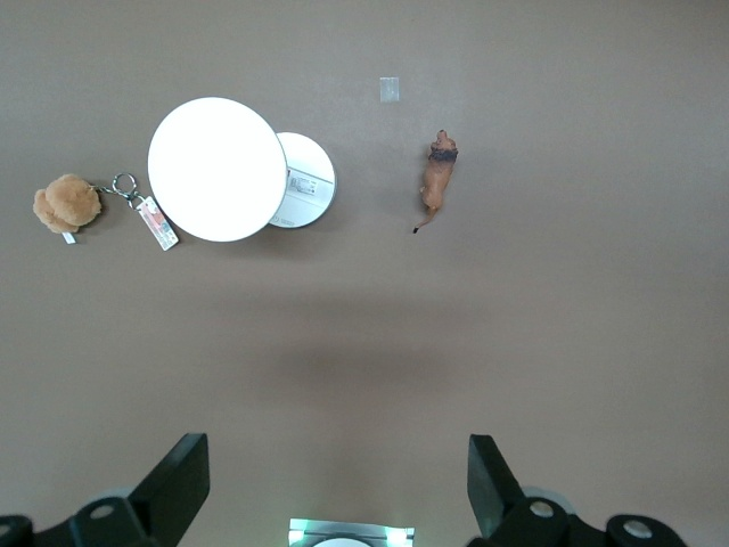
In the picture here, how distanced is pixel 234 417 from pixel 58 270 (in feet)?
1.053

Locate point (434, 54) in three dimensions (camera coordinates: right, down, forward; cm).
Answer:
(8.4, -28.3, 55.5)

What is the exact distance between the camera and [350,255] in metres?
0.605

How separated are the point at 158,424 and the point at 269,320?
0.778 ft

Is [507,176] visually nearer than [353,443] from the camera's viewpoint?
Yes

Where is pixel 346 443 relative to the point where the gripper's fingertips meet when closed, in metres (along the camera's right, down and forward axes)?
(-0.022, 0.186, 0.497)

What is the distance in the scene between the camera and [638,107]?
0.567 m

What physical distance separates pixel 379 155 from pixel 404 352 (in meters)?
0.275

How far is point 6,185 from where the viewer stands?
58.6 centimetres

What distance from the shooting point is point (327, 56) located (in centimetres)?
55.5

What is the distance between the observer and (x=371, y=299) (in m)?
0.617

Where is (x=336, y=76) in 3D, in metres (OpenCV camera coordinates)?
(-0.040, -0.257, 0.560)

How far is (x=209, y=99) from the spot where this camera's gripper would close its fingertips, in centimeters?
30.4

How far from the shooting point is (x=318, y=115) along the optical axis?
56.9 cm

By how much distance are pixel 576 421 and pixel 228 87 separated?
0.677 metres

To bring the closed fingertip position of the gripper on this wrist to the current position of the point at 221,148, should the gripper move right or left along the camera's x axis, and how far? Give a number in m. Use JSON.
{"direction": "left", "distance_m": 0.110}

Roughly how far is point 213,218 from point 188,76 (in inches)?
11.63

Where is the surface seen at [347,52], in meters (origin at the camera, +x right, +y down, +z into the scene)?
(-0.025, -0.285, 0.554)

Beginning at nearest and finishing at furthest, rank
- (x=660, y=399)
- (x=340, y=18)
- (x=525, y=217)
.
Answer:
(x=340, y=18), (x=525, y=217), (x=660, y=399)

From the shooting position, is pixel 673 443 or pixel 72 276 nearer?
pixel 72 276

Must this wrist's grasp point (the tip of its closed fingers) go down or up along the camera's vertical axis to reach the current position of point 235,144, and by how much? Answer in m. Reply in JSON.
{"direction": "up", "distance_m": 0.172}

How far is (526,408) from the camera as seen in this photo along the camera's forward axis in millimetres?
650

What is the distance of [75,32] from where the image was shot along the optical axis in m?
0.549

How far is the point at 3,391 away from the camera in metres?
0.644

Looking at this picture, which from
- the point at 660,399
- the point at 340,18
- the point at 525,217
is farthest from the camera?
the point at 660,399

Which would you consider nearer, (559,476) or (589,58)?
(589,58)

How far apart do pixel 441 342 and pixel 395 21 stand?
0.426 metres
